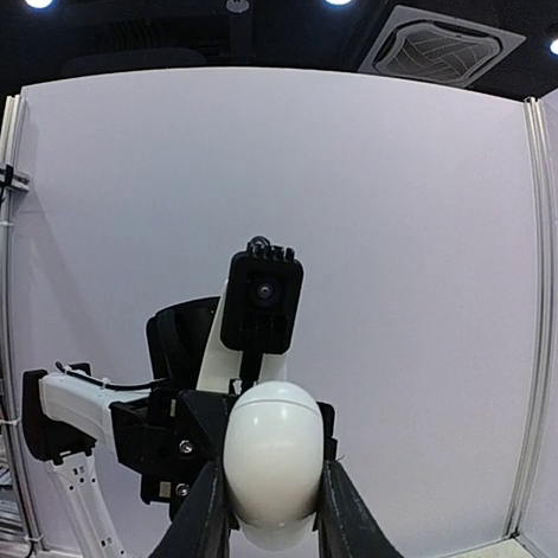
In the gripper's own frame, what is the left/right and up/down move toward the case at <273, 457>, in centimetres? The offset is 0.0 centimetres right and 1.9 centimetres up.
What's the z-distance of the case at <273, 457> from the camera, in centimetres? Maybe 7.9 centimetres.
